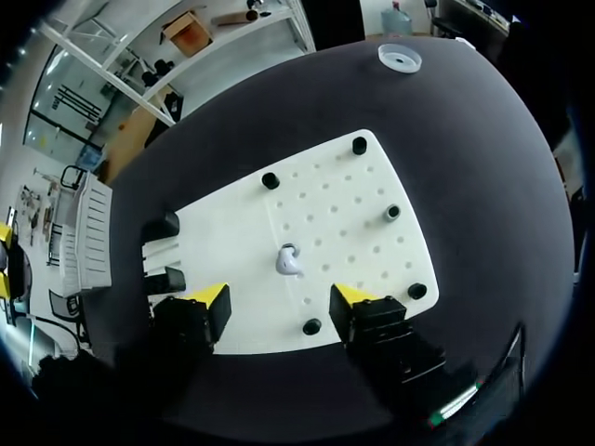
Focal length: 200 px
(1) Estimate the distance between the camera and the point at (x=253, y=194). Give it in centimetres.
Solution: Somewhere near 17.7 cm.
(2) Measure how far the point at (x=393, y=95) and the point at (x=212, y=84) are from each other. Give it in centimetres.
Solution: Around 165.1 cm, point to point.
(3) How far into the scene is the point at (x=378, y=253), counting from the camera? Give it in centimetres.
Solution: Depth: 13.3 cm.
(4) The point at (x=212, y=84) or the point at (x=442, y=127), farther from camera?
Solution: It's the point at (x=212, y=84).
